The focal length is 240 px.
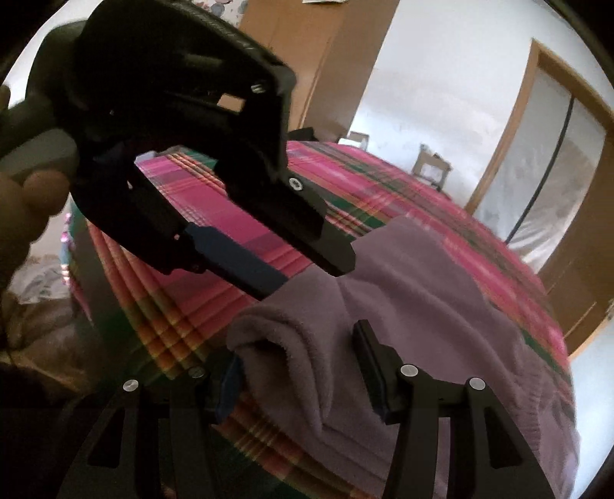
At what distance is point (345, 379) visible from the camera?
0.326ft

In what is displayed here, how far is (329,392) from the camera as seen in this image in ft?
0.294

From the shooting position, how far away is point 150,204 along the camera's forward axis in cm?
9.0

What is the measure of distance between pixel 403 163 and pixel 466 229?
1.152 meters

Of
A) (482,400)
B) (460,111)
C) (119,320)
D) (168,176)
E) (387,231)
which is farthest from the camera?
(460,111)

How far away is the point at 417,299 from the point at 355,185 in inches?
10.73

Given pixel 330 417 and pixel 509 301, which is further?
pixel 509 301

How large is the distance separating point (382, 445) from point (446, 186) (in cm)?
157.0

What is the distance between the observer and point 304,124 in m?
1.114

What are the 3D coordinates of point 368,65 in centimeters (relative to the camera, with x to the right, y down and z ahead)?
(40.6, -130.2, 111.7)

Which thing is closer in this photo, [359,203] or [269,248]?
[269,248]

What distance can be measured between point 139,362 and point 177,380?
0.158 feet

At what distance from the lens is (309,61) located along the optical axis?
2.922 ft

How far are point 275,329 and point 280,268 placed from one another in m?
0.089

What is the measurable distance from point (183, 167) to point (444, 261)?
31.9cm

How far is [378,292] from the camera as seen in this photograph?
0.157m

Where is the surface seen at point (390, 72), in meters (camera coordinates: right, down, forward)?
(0.559, -1.273, 1.133)

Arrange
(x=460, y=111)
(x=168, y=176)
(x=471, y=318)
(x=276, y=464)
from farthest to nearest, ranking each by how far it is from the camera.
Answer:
1. (x=460, y=111)
2. (x=168, y=176)
3. (x=471, y=318)
4. (x=276, y=464)

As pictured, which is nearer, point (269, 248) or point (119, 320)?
point (119, 320)

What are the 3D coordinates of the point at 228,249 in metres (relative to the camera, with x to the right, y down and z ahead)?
(-0.037, -0.006, 0.109)

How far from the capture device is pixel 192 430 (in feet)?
0.153

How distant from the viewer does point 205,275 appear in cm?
14.9

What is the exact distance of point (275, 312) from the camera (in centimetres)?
9.5
